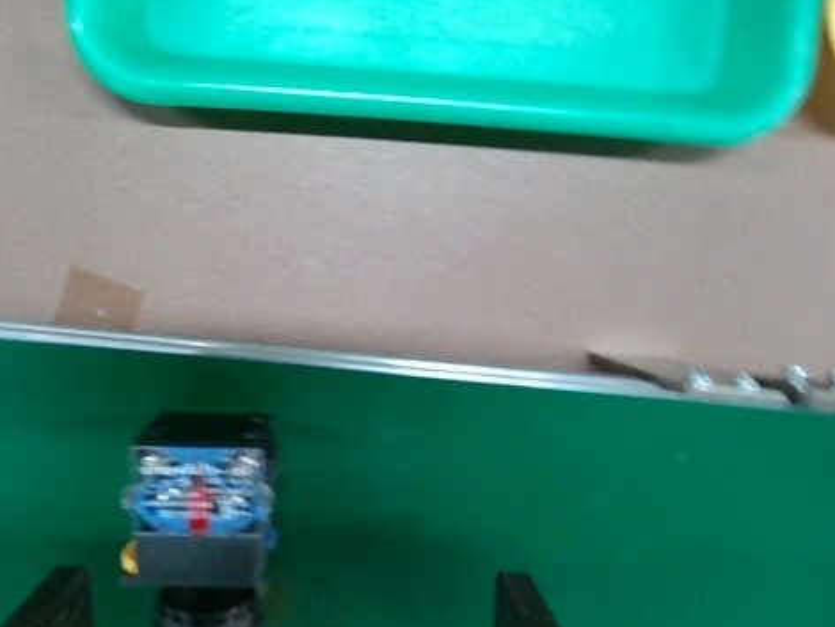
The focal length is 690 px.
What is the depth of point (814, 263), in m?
0.265
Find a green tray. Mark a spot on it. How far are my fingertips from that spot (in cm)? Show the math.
Where the fingertips would meet: pixel (298, 588), depth ≈ 16.4 cm
Green tray: pixel (642, 23), depth ≈ 25.1 cm
Ahead = object depth - fingertip depth = 25.1 - 16.4 = 8.7 cm
Right of the fingertips ≈ 12.1 cm
Down from the fingertips ≈ -17.6 cm
Straight-line distance = √(ahead² + right² + down²) = √(8.7² + 12.1² + (-17.6)²) = 23.1 cm
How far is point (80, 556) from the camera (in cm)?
20.0
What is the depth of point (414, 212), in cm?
25.8
